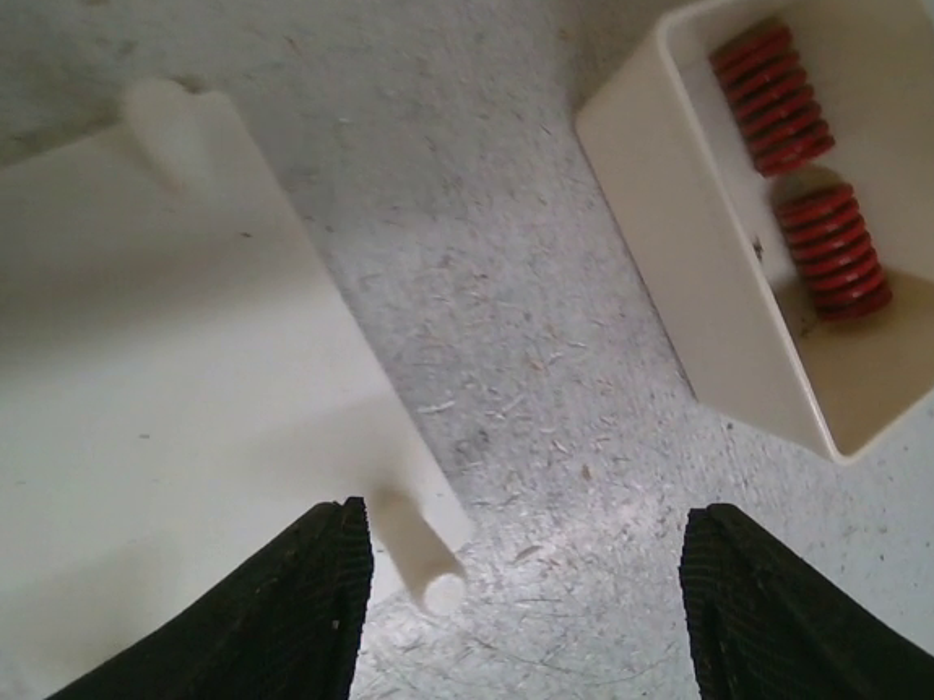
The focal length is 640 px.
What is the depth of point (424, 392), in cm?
21.9
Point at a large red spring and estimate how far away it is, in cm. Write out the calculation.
Pixel: (759, 73)
Endpoints: (735, 115), (808, 84)
Size in the image = √((808 - 735)² + (115 - 84)²) = 79 px
Real size ≈ 3.0 cm
Depth = focal length × real size / size in the image = 640 × 3.0 / 79 = 24.3 cm
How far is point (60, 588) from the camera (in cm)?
16.7
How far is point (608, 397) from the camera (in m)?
0.246
